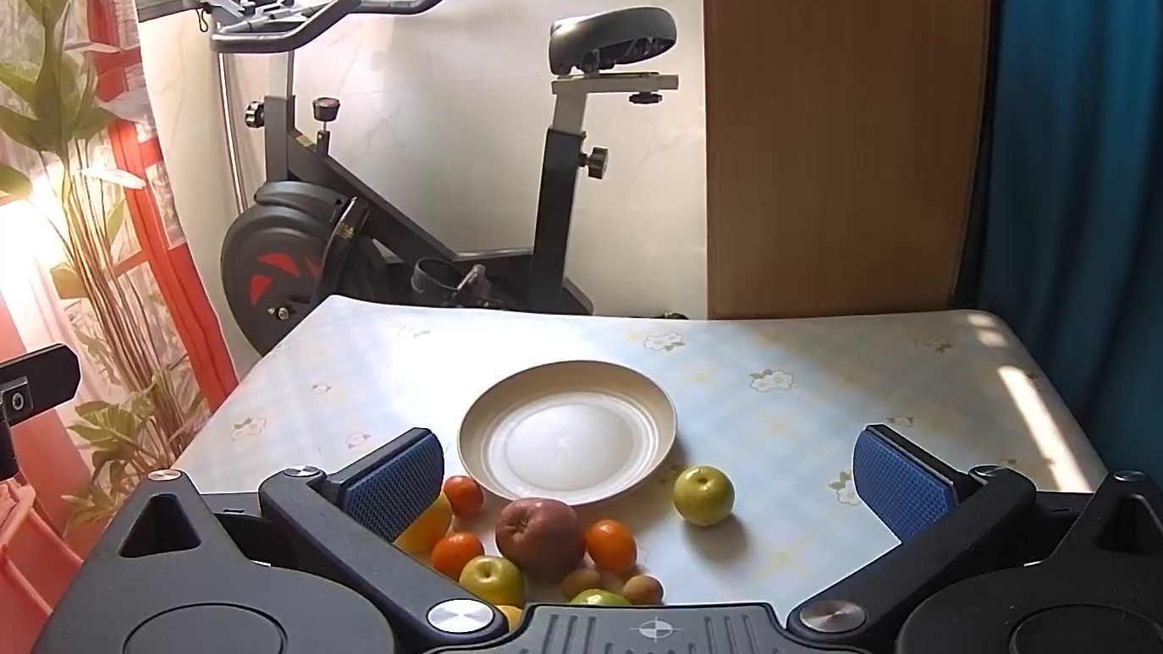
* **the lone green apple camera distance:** 465 mm
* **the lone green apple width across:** 48 mm
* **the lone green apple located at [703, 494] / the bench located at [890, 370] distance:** 291 mm
